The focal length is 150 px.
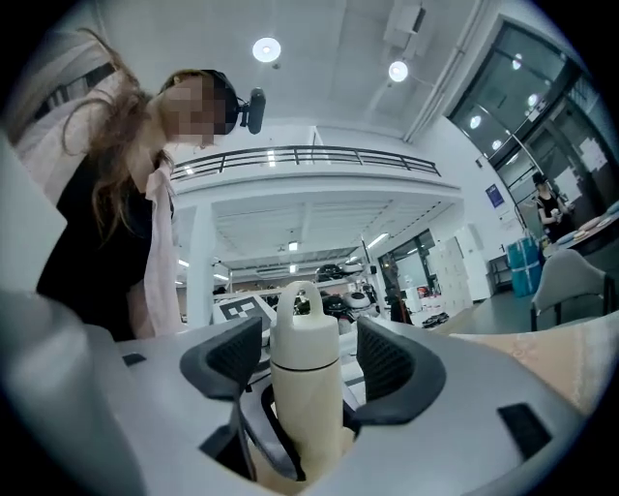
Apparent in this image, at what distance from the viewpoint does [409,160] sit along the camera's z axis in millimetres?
2987

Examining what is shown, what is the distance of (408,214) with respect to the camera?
3684mm

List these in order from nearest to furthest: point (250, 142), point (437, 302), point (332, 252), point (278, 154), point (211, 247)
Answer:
point (211, 247) < point (332, 252) < point (278, 154) < point (437, 302) < point (250, 142)

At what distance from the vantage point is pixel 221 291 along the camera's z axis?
152.7 cm

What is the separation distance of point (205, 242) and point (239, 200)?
2.403ft

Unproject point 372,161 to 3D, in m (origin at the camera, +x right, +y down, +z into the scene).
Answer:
(1.418, -1.816, 2.708)

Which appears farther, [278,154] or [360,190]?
[278,154]

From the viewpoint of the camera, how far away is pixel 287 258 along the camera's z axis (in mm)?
2021

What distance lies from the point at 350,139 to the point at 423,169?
207.1 cm

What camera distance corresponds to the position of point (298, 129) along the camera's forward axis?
3776mm

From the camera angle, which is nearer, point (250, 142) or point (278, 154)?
point (278, 154)

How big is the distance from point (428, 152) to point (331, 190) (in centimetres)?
404.1

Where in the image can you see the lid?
(304, 329)

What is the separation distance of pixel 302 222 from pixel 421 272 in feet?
14.951

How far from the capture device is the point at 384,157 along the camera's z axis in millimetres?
2860

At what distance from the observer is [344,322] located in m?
1.463

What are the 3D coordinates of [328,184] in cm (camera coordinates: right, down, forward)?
(32.7, -92.3, 207.4)

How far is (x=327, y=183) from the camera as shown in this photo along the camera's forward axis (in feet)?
6.822
